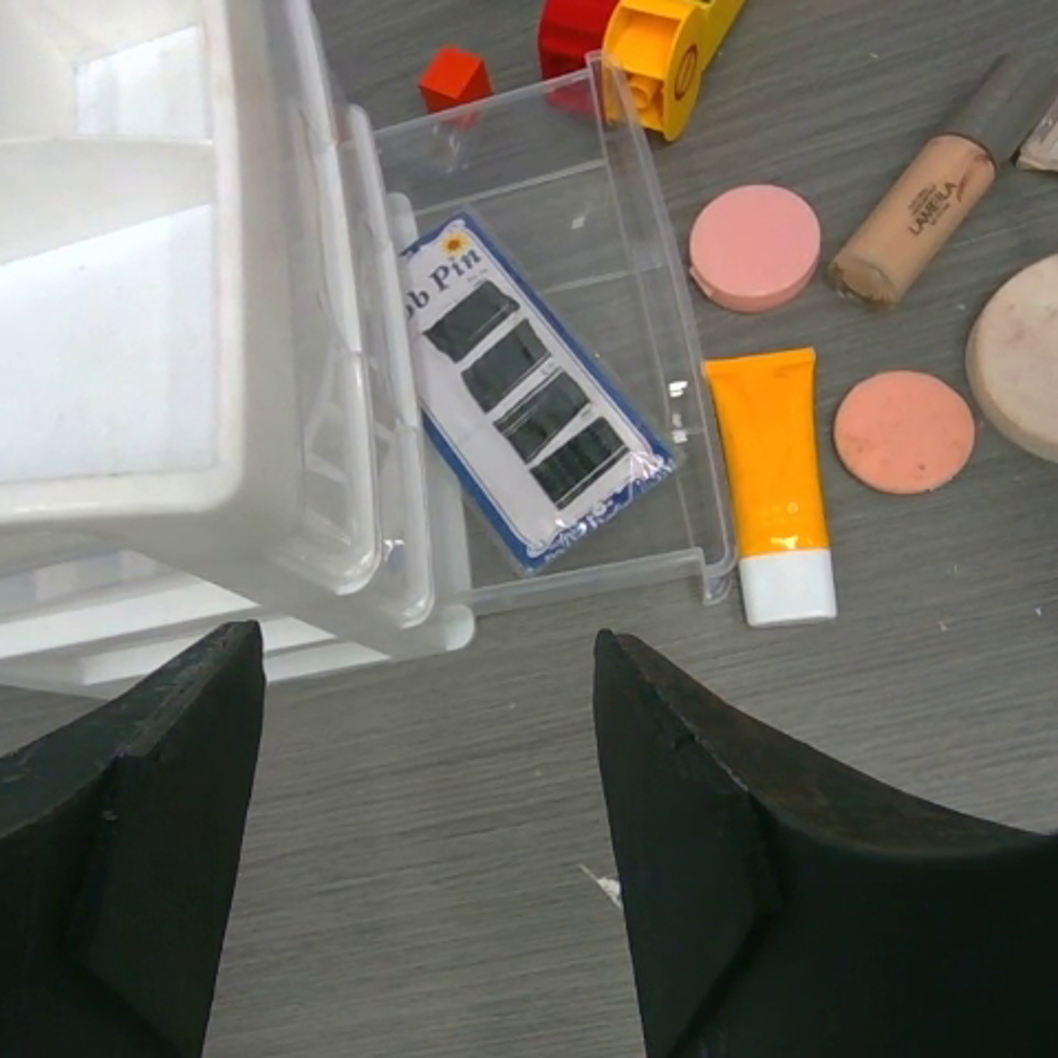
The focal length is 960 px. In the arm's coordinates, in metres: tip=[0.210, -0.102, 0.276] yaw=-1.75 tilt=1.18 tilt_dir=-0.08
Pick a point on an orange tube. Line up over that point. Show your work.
Orange tube: at (761, 386)
Spot straight below the gripper: (585, 758)
Gap right in the image ≈ 0.082 m
Gap up in the image ≈ 0.151 m
Image right, in the arm's axes = (cos(yaw), sin(yaw)) = (cos(-1.75), sin(-1.75)) = (-0.178, -0.984)
Image up, in the arm's axes = (-sin(yaw), cos(yaw)) = (0.984, -0.178)
Move = gap right × image right + gap up × image up = 0.082 × (-0.178, -0.984) + 0.151 × (0.984, -0.178) = (0.134, -0.108) m
New position = tip + move = (0.210, -0.102) + (0.134, -0.108) = (0.344, -0.210) m
Length of the move = √(0.134² + (-0.108)²) = 0.172 m
Lined up before the move (within 0.02 m)? 0.172 ≥ 0.02, so no
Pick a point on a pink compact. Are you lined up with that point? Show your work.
Pink compact: at (754, 241)
Spot straight below the gripper: (585, 758)
Gap right in the image ≈ 0.087 m
Gap up in the image ≈ 0.218 m
Image right, in the arm's axes = (cos(yaw), sin(yaw)) = (cos(-1.75), sin(-1.75)) = (-0.178, -0.984)
Image up, in the arm's axes = (-sin(yaw), cos(yaw)) = (0.984, -0.178)
Move = gap right × image right + gap up × image up = 0.087 × (-0.178, -0.984) + 0.218 × (0.984, -0.178) = (0.199, -0.124) m
New position = tip + move = (0.210, -0.102) + (0.199, -0.124) = (0.409, -0.226) m
Length of the move = √(0.199² + (-0.124)²) = 0.234 m
Lined up (within 0.02 m)? 0.234 ≥ 0.02, so no
